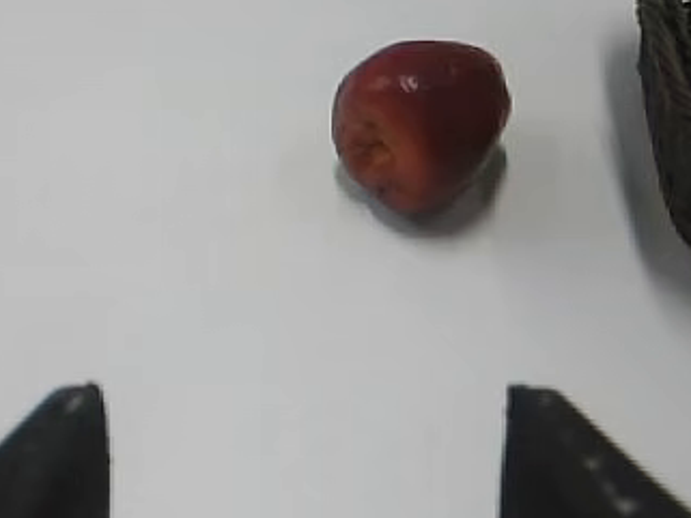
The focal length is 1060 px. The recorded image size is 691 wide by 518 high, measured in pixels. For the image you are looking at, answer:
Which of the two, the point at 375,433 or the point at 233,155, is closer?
the point at 375,433

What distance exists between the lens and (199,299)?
423 mm

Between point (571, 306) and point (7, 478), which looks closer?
point (7, 478)

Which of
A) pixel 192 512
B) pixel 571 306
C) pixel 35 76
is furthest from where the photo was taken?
pixel 35 76

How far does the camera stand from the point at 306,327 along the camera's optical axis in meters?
0.417

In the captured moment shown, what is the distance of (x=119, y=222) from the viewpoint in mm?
447

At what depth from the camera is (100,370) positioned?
1.309 feet

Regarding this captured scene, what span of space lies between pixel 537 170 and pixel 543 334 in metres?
0.090

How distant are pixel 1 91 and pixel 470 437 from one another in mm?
276

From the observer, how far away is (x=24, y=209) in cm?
44.9

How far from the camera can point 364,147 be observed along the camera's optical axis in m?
0.432

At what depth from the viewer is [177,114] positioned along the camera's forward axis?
49.1cm

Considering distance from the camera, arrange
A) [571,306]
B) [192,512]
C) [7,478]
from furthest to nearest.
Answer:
[571,306] > [192,512] > [7,478]

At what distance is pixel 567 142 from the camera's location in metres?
0.490

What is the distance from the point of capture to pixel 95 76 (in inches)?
19.91

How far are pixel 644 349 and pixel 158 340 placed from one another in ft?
0.610

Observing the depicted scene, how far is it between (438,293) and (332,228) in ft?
0.176

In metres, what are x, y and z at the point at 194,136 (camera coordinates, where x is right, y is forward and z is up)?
(-0.070, 0.483, 0.057)

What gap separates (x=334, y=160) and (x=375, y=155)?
0.166ft

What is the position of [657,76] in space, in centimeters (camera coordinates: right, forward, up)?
(12.1, 41.7, 7.1)

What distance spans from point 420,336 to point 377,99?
0.095 metres

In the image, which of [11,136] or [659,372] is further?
[11,136]

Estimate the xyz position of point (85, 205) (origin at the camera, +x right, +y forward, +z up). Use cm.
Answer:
(-11.3, 45.2, 2.3)
